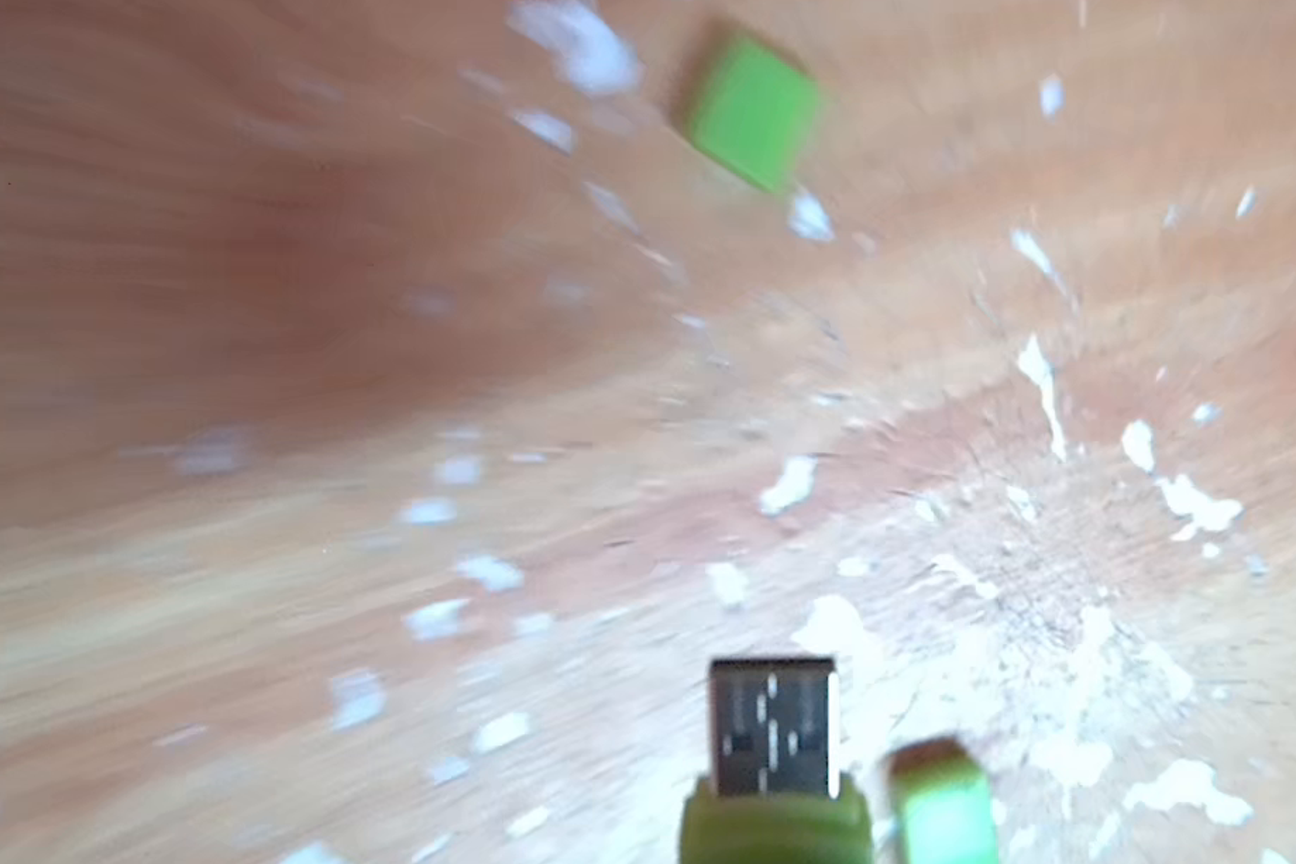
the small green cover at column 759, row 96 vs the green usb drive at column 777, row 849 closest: the green usb drive
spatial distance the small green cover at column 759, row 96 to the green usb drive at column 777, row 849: 4.4in
